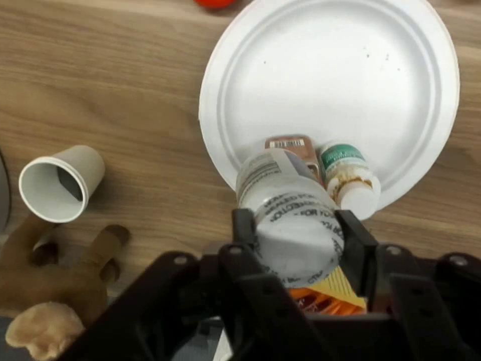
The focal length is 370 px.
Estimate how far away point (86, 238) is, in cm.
42.7
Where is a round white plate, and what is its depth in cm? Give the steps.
Location: (332, 69)
Opposite edges: (200, 104), (457, 104)
Span in the image = 457 - 200 = 257 px
Physical span: about 21.9 cm
Distance = focal length * physical span / span in the image = 370 * 21.9 / 257 = 31.5 cm
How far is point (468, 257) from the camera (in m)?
0.12
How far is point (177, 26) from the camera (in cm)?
32.5
